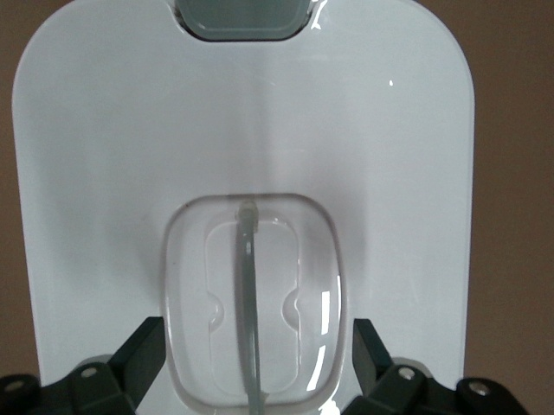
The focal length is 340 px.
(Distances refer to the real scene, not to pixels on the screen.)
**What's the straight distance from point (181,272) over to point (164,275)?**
0.008 m

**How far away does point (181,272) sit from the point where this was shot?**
0.172 m

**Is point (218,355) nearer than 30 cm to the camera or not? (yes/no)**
Yes

